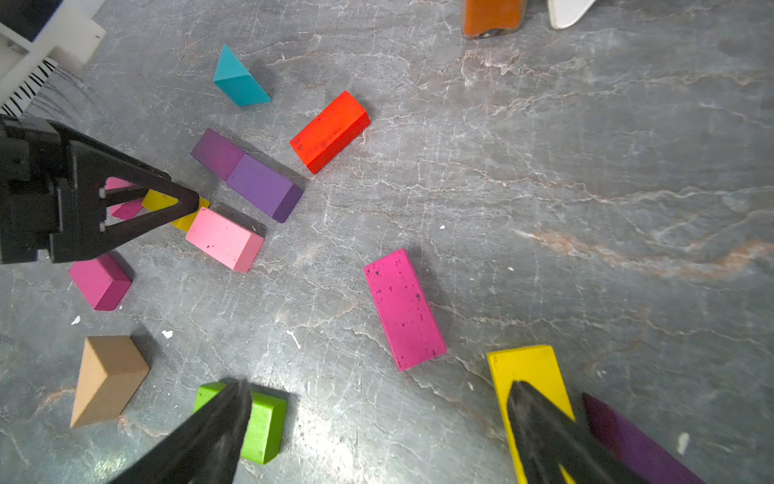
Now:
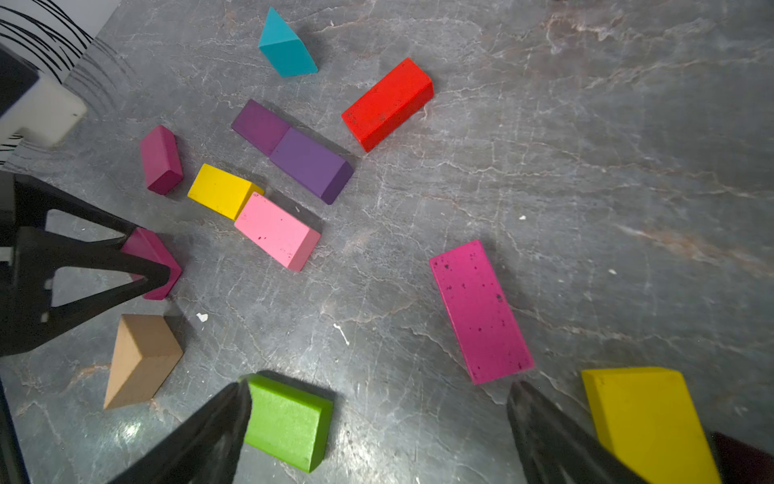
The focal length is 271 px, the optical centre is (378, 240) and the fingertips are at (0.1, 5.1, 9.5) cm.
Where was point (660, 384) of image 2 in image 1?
[537, 357]
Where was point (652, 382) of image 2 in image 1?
[531, 357]
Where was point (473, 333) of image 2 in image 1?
[398, 328]
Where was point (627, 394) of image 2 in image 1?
[514, 368]
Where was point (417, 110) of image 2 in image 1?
[357, 136]
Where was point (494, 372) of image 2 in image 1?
[414, 360]
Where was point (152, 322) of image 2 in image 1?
[119, 342]
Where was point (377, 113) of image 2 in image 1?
[321, 139]
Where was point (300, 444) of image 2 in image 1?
[255, 440]
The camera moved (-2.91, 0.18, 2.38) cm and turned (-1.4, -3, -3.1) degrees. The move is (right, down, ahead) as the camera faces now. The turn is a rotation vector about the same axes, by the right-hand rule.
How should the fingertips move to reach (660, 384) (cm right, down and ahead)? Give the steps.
In image 1: (537, 357)
Lens distortion: small
Without the rotation = (537, 357) rotated by (1.4, 3, 3.1) degrees = (548, 362)
Shift in x = 548 - 660 = -112 px
Pixels from centre = 548 - 378 = 170 px
Depth = (focal length · move right - pixels from centre · move ahead) / shift = (271 · (-2.91) - 170 · 2.38) / (-112) = (-788.61 - 404.6) / (-112) = -1193.21 / (-112) = 10.7 cm
Right of the camera ≈ 11.1 cm
Down from the camera ≈ 5.2 cm
From the fingertips = (right, down, depth) - fingertips = (11.1, 5.2, 10.7) - (0.1, 5.1, 9.5) = (11.0, 0.1, 1.2) cm
Between the fingers? no
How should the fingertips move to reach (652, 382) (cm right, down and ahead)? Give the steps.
In image 1: (531, 357)
Lens distortion: small
Without the rotation = (531, 357) rotated by (1.4, 3, 3.1) degrees = (542, 361)
Shift in x = 542 - 652 = -110 px
Pixels from centre = 542 - 378 = 164 px
Depth = (focal length · move right - pixels from centre · move ahead) / shift = (271 · (-2.91) - 164 · 2.38) / (-110) = (-788.61 - 390.32) / (-110) = -1178.93 / (-110) = 10.7 cm
Right of the camera ≈ 10.8 cm
Down from the camera ≈ 5.2 cm
From the fingertips = (right, down, depth) - fingertips = (10.8, 5.2, 10.7) - (0.1, 5.1, 9.5) = (10.7, 0.1, 1.2) cm
Between the fingers? no
